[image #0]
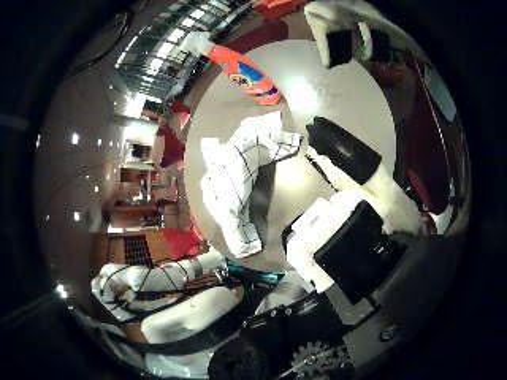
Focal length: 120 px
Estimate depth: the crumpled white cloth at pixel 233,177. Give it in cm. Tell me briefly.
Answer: 26.0 cm, roughly.
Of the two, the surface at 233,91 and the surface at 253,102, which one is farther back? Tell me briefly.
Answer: The surface at 233,91 is more distant.
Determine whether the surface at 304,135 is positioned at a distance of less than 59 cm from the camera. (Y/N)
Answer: Y
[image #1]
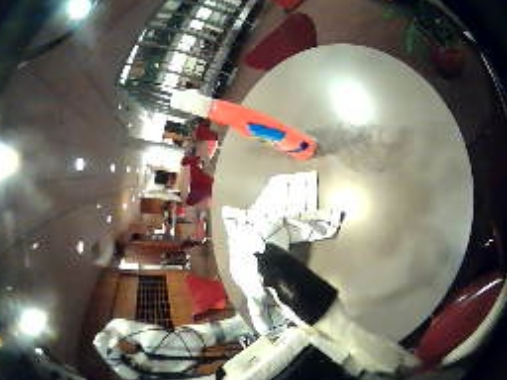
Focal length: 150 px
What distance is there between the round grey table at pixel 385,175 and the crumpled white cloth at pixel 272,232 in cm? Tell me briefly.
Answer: approx 21.4 cm
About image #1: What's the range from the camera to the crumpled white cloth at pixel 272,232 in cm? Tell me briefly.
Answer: I'd say 26.6 cm.
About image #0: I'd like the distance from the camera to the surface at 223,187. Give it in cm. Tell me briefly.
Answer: Close to 27.1 cm.
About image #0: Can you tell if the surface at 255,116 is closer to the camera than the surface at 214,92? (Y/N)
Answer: Y
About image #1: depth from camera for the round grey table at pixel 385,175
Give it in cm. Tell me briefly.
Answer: 18.4 cm.
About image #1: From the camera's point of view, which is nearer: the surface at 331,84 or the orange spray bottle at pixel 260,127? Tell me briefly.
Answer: Should be the orange spray bottle at pixel 260,127.
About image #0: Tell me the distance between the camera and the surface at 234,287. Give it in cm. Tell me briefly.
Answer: It's roughly 51.3 cm from the lens.
